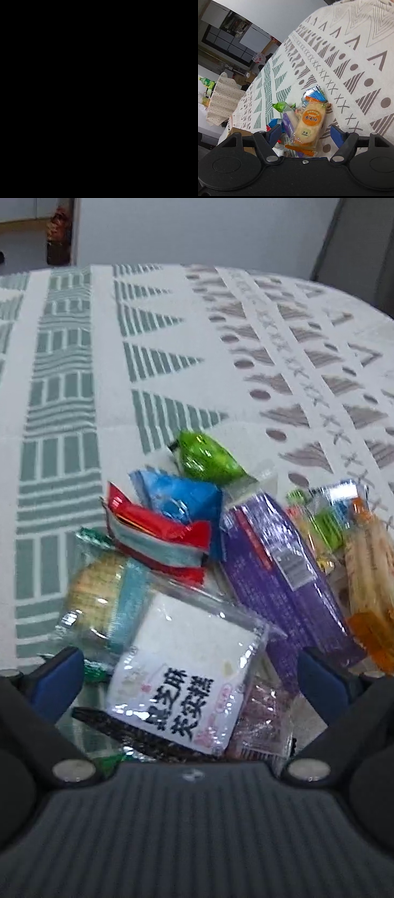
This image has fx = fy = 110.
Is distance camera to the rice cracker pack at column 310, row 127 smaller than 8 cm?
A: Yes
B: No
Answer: B
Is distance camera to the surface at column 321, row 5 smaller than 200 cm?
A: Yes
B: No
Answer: A
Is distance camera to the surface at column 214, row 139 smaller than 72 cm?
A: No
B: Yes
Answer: A
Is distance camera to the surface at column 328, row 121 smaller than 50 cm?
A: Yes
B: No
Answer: A
